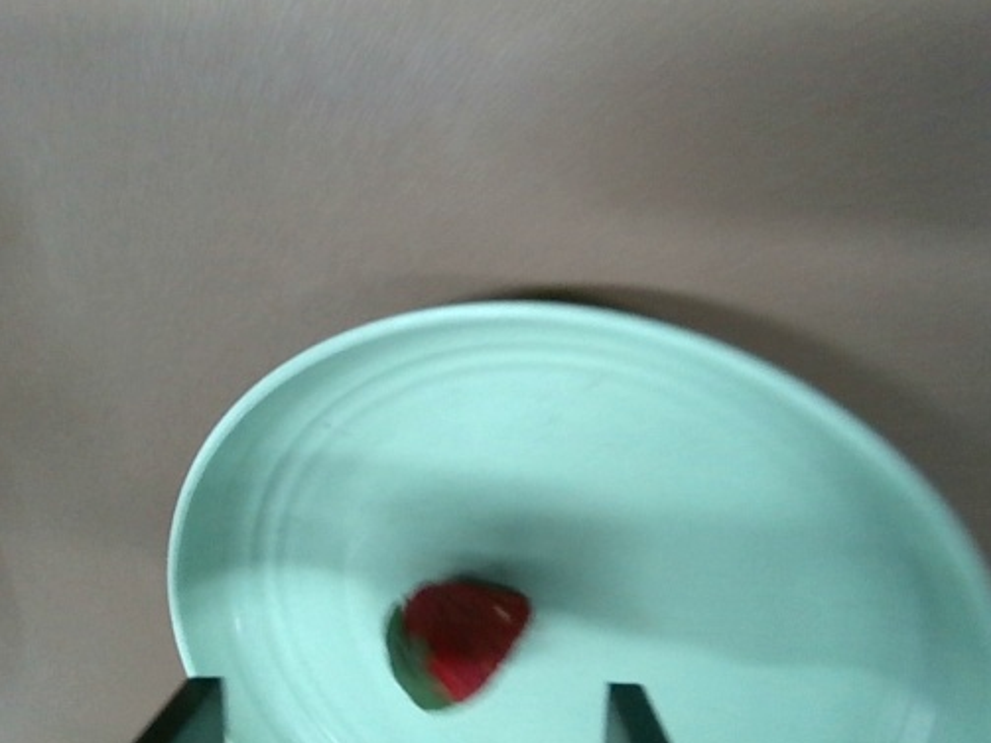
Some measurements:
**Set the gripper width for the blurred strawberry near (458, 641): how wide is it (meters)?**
0.035 meters.

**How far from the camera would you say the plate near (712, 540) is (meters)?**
0.178 meters.

